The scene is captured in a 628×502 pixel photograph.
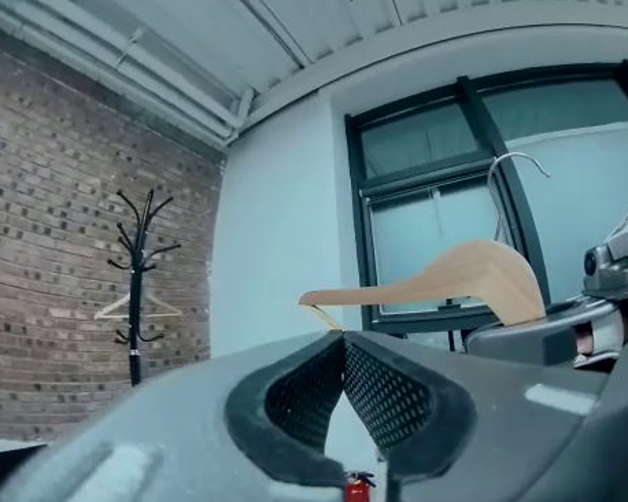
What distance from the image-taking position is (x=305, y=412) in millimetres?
72

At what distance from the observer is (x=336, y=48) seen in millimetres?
1076

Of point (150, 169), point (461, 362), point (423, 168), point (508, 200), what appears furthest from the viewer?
point (150, 169)

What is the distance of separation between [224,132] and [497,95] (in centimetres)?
203.4

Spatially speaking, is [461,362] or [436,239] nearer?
[461,362]

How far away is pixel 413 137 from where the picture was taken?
121.4 centimetres

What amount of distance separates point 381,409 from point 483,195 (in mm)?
1280

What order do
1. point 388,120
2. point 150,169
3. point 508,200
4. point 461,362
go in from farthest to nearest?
point 388,120, point 150,169, point 508,200, point 461,362

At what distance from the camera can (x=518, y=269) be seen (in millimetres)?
106

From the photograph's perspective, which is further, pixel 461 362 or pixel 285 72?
pixel 285 72

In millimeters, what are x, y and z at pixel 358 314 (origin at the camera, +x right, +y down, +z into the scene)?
(228, 337, 1051)

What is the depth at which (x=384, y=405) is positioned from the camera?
0.221 ft

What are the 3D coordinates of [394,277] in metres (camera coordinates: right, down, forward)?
(0.456, 0.159, 1.130)

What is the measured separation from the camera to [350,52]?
1039 millimetres

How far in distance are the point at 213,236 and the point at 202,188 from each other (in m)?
0.397

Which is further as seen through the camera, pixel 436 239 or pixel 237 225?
pixel 237 225

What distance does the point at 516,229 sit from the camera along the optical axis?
0.729 metres

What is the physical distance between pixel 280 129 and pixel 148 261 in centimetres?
129.4

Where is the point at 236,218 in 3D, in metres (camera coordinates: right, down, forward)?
(-0.570, -0.229, 1.477)

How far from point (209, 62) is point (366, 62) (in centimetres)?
116.7

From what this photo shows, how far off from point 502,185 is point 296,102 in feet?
5.003

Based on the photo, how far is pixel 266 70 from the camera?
126.3 centimetres

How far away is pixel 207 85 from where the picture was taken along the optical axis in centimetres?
131.4
